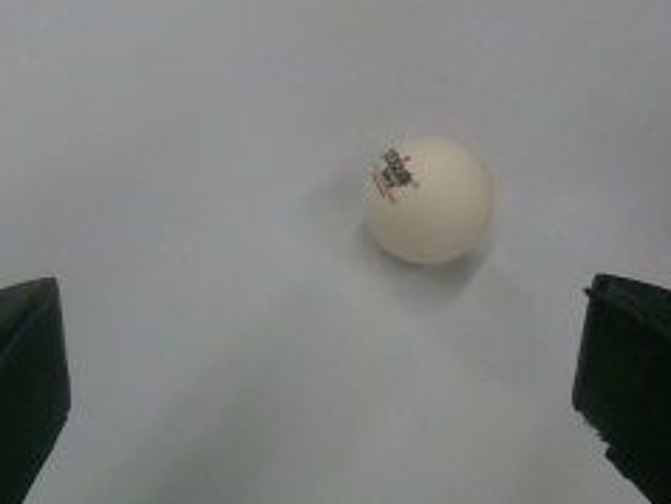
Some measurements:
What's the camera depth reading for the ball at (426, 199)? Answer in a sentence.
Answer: That's 181 mm.
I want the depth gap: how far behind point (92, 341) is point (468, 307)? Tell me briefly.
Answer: Estimated 39 mm.
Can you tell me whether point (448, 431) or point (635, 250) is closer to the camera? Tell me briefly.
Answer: Closer: point (448, 431)
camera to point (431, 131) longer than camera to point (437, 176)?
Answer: Yes
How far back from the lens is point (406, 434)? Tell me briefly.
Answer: Looks like 171 mm.
